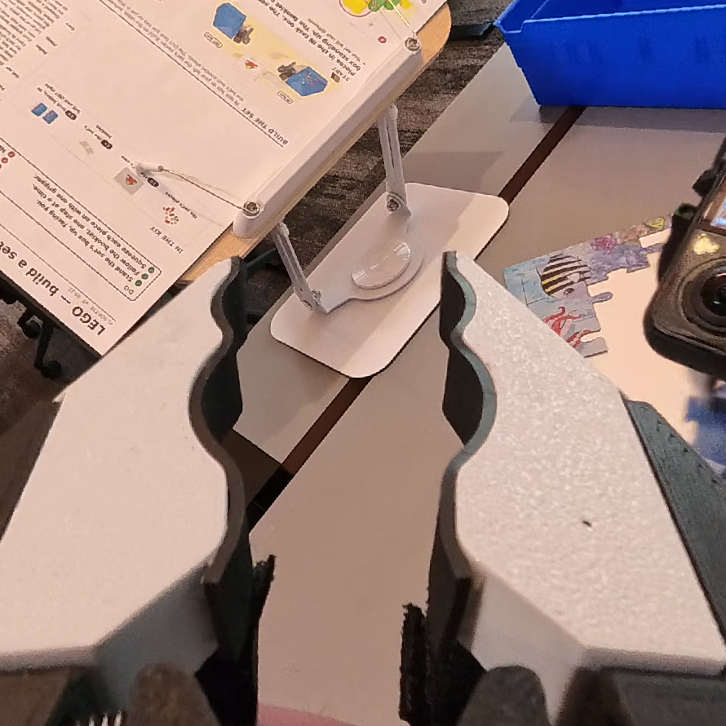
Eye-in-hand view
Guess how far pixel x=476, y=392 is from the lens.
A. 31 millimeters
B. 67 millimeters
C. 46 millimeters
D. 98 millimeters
D
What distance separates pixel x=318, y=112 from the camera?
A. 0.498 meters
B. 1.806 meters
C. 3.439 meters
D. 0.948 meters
A
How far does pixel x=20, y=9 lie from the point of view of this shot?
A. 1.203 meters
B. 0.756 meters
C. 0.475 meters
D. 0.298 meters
C
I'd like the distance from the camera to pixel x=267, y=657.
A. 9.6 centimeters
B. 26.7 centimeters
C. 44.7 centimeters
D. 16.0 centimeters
C
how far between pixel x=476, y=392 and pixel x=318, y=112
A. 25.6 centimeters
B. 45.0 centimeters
B
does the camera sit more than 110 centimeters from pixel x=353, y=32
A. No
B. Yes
A
